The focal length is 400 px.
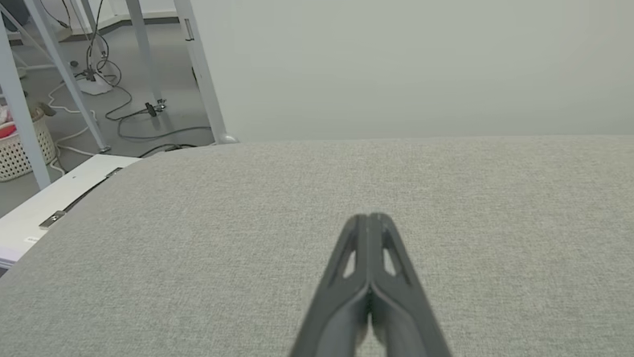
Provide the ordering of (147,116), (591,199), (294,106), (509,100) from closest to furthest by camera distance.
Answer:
(591,199) < (509,100) < (294,106) < (147,116)

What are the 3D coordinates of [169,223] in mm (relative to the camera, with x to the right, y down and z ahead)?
(-133, 41, 365)

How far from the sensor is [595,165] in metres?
0.36

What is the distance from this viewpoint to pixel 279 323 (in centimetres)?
25.4

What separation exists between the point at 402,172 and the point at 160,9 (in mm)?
2793

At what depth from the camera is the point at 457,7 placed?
22.39 inches

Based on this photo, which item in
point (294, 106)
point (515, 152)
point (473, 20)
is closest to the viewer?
point (515, 152)

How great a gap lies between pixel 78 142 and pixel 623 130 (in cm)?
156.4

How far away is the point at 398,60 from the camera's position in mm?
631

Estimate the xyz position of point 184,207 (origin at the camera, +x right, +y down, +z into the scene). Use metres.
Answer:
(-0.127, 0.028, 0.387)

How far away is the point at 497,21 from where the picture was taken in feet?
1.86

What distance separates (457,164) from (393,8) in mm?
317

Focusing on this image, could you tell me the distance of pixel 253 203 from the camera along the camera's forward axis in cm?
37.0

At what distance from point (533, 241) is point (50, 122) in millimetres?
1764

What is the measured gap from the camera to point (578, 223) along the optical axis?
287 mm

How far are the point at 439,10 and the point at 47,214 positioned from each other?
790 mm

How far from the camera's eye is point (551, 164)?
0.36 metres

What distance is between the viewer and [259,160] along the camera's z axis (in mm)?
452

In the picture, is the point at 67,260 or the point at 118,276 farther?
the point at 67,260

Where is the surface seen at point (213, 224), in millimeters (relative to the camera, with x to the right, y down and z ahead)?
(-91, 41, 352)

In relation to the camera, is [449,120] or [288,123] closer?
[449,120]

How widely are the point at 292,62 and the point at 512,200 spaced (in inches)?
18.08

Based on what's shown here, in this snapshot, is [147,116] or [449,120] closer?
[449,120]
